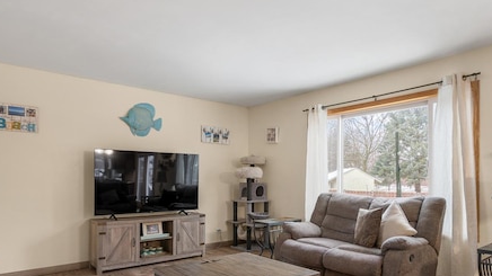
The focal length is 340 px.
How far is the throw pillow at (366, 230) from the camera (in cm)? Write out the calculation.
Endpoints: (372, 208), (366, 247)
Physical span ≈ 39.8 cm
Span in the image = √((372 - 366)² + (247 - 208)²) = 39 px
Depth = focal length · physical span / span in the image = 340 · 39.8 / 39 = 347.0 cm
